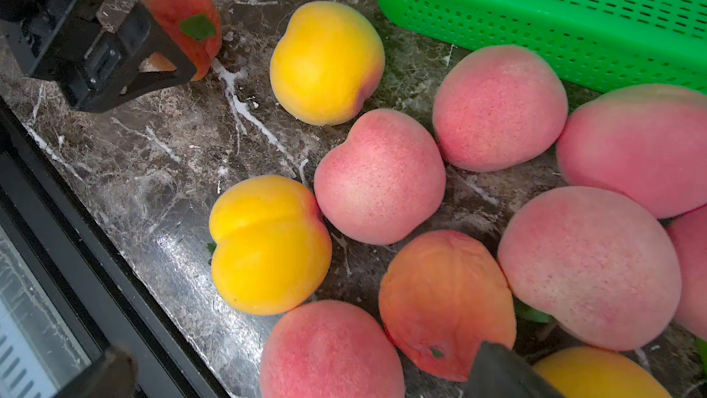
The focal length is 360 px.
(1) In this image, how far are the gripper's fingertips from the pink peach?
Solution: 10cm
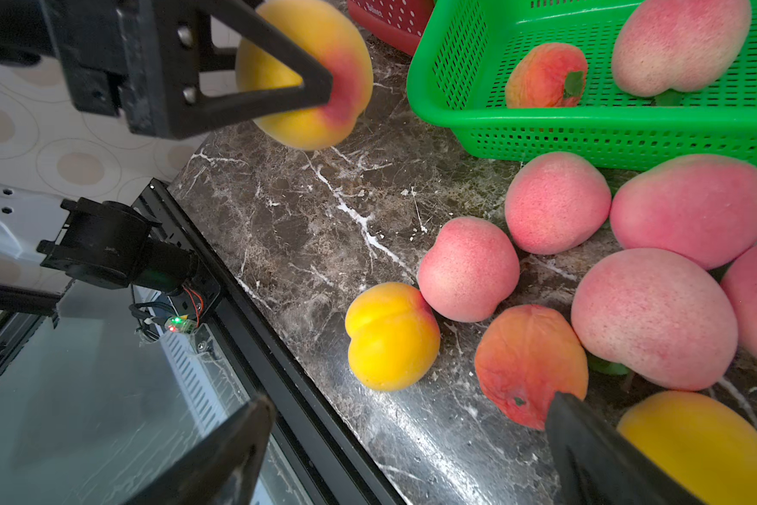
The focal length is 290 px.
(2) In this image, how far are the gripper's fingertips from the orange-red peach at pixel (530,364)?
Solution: 11cm
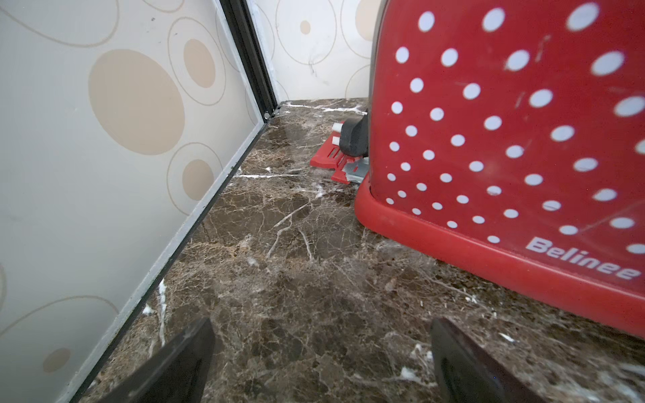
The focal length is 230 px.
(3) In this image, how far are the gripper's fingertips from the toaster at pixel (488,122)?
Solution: 11cm
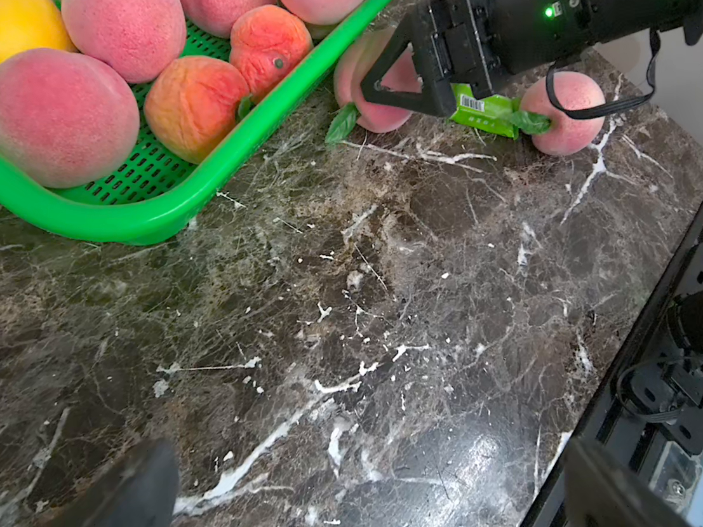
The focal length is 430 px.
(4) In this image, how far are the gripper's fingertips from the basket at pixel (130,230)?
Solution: 17cm
